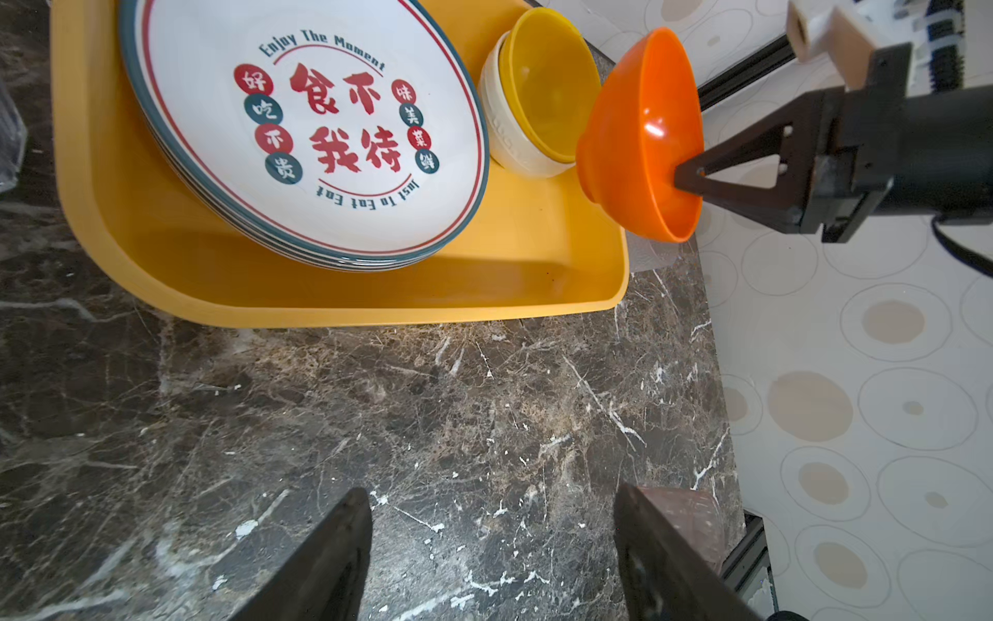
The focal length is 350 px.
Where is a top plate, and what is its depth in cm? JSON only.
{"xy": [312, 104], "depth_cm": 21.4}
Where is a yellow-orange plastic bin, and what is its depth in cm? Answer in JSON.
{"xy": [536, 260], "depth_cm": 35.3}
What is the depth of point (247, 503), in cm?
18.8
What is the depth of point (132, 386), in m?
0.168
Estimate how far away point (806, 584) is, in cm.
56.3
